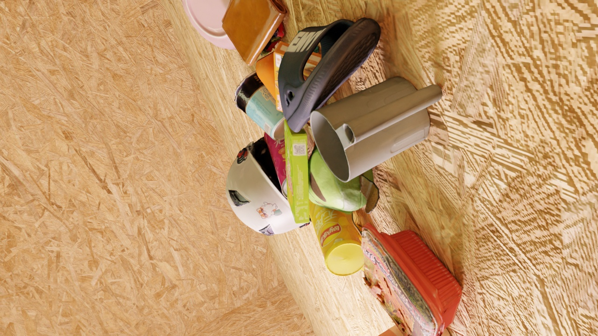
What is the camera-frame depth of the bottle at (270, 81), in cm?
78.4
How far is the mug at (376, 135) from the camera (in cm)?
44.6
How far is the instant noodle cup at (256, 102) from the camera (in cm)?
86.9
